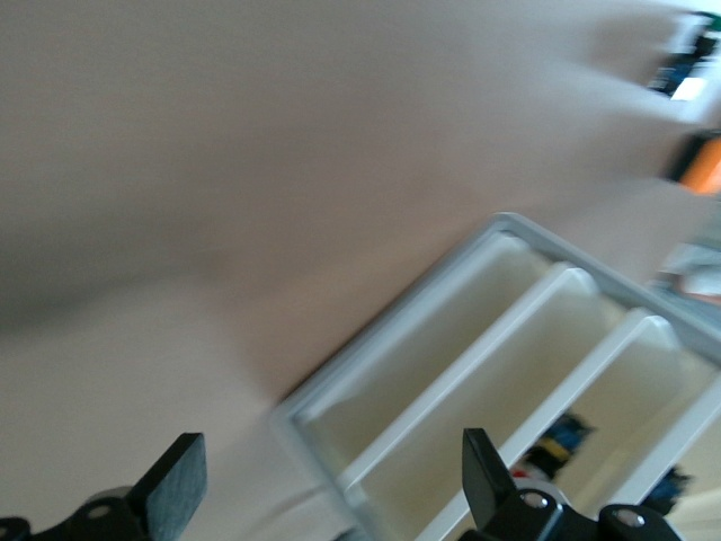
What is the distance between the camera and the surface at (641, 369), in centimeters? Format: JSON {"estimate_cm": 35.1}
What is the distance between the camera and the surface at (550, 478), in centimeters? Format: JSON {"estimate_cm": 35.9}
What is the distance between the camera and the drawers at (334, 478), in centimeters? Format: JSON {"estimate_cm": 31.8}
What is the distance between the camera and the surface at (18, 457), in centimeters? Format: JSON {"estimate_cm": 23.5}
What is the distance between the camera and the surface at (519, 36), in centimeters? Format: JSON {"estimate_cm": 28.9}
